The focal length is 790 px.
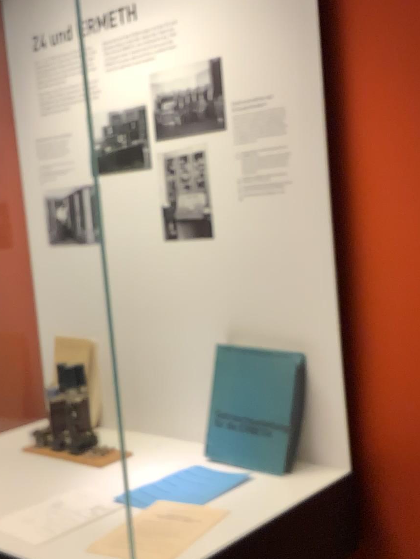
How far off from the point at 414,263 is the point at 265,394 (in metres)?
0.39

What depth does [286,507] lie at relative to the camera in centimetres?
135

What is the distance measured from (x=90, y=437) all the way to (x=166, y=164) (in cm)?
63

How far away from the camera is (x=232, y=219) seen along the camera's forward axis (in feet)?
5.30

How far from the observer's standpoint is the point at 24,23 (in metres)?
1.95

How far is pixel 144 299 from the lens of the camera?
1804mm

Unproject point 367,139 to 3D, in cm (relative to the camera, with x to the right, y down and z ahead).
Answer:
(28, -25, 141)

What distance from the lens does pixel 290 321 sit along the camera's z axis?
1546 mm

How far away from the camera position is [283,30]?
4.80ft

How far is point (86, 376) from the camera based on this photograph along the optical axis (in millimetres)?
1930

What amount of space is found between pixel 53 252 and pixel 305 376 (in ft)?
2.61

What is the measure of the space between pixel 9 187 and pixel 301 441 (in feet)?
3.57

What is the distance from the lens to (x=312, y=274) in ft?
4.92

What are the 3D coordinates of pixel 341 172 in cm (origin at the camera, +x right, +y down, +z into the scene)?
(24, -20, 145)

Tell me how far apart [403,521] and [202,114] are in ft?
2.90

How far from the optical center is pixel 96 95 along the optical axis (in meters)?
1.81

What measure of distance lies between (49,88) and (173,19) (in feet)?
1.36

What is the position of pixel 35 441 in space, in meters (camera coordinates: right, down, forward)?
(-0.40, 0.37, 1.79)
